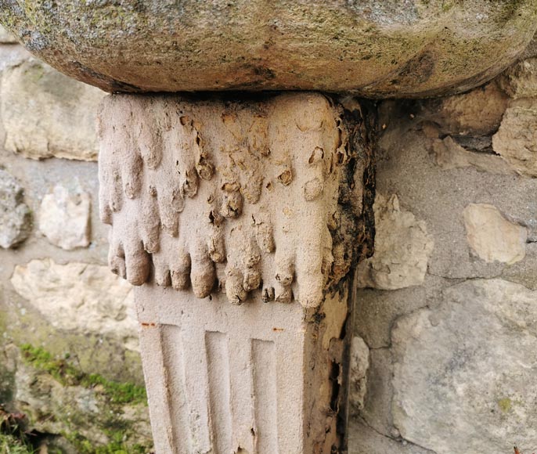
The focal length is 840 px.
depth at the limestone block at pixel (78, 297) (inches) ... 27
